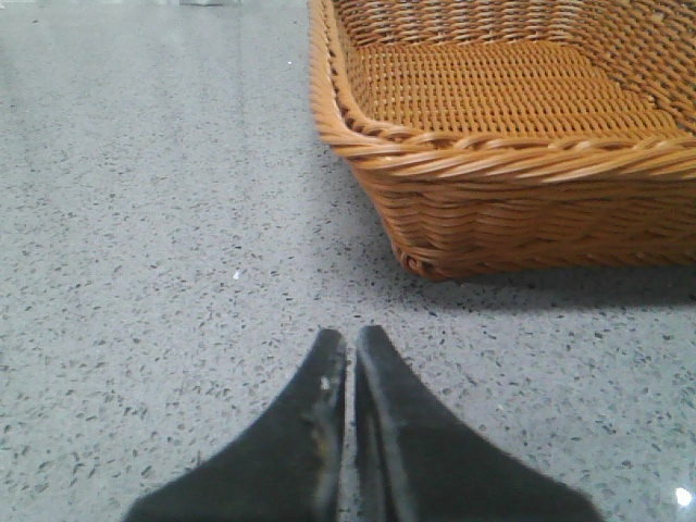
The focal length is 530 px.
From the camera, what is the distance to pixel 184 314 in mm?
192

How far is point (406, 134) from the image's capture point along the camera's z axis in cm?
15.3

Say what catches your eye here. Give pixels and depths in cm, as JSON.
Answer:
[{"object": "brown wicker basket", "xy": [511, 162], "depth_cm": 14.7}, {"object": "speckled grey table", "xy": [153, 216], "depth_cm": 24.3}]

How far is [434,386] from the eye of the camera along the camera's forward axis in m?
0.167

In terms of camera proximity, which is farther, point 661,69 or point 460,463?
point 661,69

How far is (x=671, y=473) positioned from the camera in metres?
0.145

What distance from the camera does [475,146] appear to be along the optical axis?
0.152 metres

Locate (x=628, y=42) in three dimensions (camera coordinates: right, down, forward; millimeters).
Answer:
(188, -132, 365)

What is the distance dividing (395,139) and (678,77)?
0.248 metres

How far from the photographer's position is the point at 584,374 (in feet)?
0.564

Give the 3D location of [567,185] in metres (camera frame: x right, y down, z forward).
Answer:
(0.063, -0.015, 0.155)

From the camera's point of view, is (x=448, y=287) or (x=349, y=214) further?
(x=349, y=214)

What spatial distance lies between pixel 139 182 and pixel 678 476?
24.7 cm

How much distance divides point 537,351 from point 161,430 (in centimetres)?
12.0

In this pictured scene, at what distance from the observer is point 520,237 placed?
0.608 ft

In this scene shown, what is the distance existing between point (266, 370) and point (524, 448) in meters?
0.080

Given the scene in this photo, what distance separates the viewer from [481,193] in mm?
160

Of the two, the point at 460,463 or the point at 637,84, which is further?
the point at 637,84
